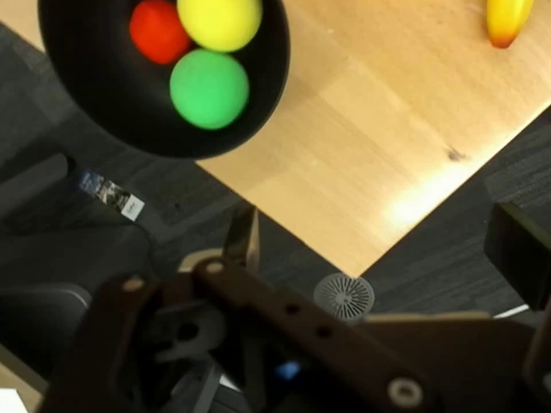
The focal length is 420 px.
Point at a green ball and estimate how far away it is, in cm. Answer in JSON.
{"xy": [208, 89], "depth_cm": 30.9}
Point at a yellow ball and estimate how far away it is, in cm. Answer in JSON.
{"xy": [220, 22], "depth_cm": 28.8}
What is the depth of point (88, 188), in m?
1.317
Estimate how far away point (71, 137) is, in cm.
125.9
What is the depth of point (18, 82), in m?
1.211
